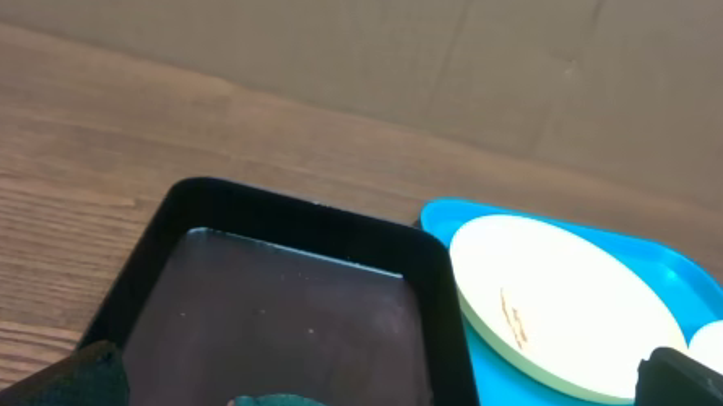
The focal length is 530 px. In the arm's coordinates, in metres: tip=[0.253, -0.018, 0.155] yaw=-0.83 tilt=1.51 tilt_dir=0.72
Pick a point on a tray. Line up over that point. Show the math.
Tray: pixel (281, 294)
Going straight down, the gripper lands: below the picture
Offset right in the picture ≈ -0.013 m
Offset up in the picture ≈ 0.188 m
Picture right, in the arm's axes = (cos(yaw), sin(yaw)) = (cos(-0.83), sin(-0.83)) = (0.675, -0.738)
Picture up, in the arm's axes = (-sin(yaw), cos(yaw)) = (0.738, 0.675)
Move = offset right × picture right + offset up × picture up = -0.013 × (0.675, -0.738) + 0.188 × (0.738, 0.675) = (0.130, 0.136) m
New position = tip + move = (0.253, -0.018) + (0.130, 0.136) = (0.383, 0.118) m
Length of the move = √(0.130² + 0.136²) = 0.188 m
Lined up to begin with (within 0.02 m)? 0.188 ≥ 0.02, so no
